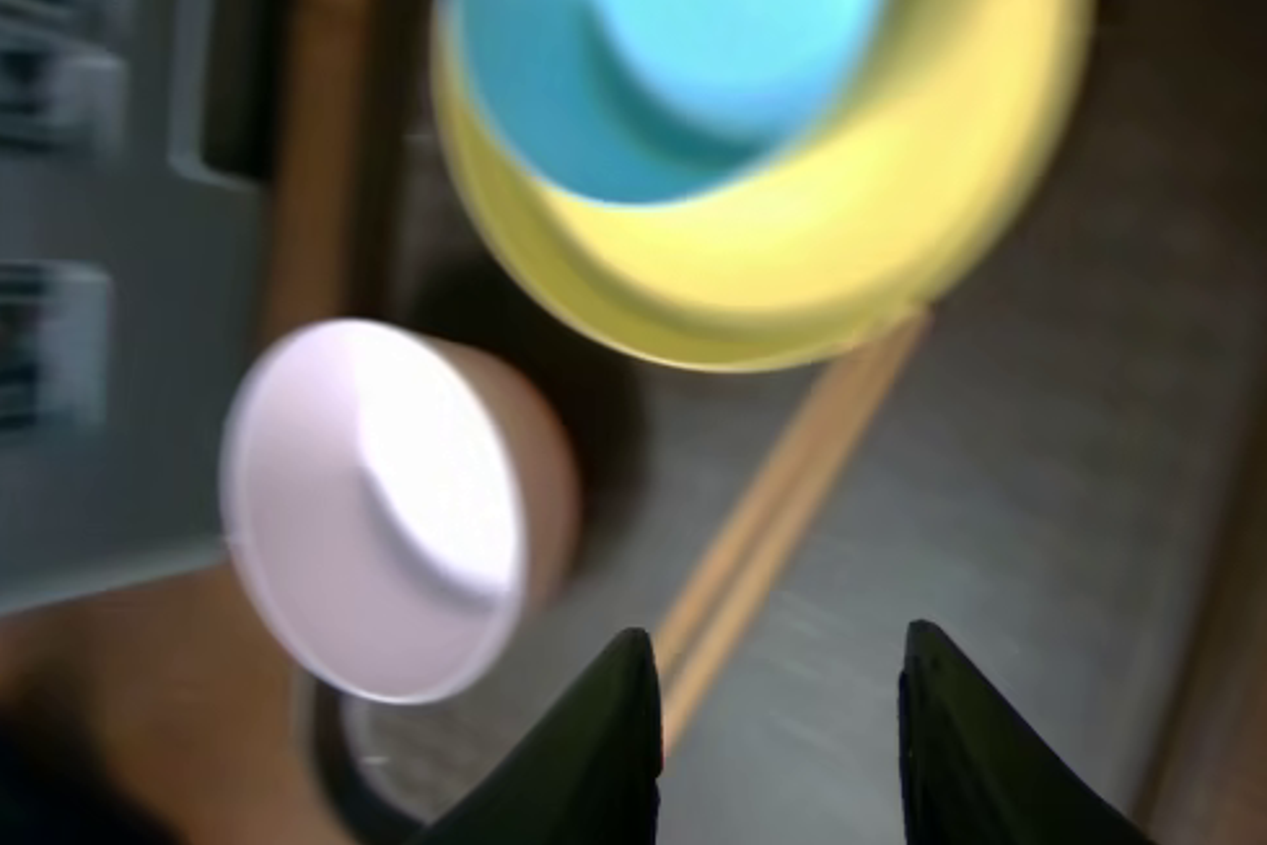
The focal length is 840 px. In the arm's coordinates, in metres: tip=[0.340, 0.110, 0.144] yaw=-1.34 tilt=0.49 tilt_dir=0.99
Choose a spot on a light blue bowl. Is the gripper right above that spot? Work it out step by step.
Light blue bowl: pixel (662, 42)
Spot straight below the gripper: (952, 475)
Offset right in the image ≈ -0.087 m
Offset up in the image ≈ 0.126 m
Image right, in the arm's axes = (cos(yaw), sin(yaw)) = (cos(-1.34), sin(-1.34)) = (0.229, -0.973)
Image up, in the arm's axes = (-sin(yaw), cos(yaw)) = (0.973, 0.229)
Move = offset right · image right + offset up · image up = -0.087 · (0.229, -0.973) + 0.126 · (0.973, 0.229) = (0.103, 0.114) m
Target = tip + move = (0.340, 0.110) + (0.103, 0.114) = (0.443, 0.224) m
Length of the move = √(0.103² + 0.114²) = 0.154 m
Lined up (within 0.02 m)? 0.154 ≥ 0.02, so no
